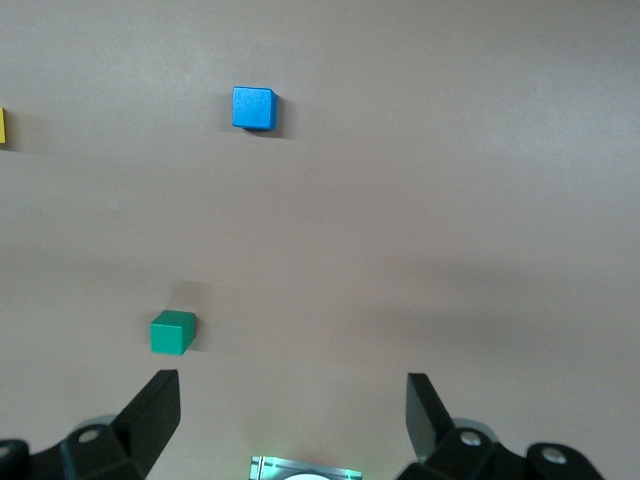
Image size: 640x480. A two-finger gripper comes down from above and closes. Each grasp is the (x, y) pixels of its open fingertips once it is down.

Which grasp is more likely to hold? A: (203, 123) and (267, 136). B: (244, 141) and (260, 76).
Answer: B

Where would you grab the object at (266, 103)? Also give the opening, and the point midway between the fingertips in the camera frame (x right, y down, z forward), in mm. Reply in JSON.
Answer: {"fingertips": [[231, 96], [282, 123]], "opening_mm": 76, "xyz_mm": [-88, -176, 520]}

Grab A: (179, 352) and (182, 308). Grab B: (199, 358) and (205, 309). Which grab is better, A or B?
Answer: A

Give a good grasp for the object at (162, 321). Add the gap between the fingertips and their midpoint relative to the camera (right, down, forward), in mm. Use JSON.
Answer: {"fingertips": [[153, 311], [191, 351]], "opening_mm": 85, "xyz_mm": [-235, 142, 605]}

